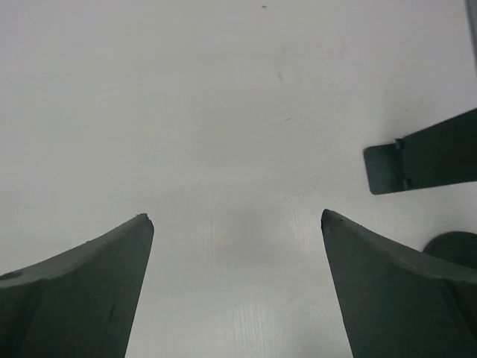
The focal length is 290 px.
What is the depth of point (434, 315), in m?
0.063
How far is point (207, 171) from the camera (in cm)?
42.3
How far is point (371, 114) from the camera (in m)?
0.425
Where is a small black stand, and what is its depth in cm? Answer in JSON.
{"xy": [436, 156], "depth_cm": 33.2}
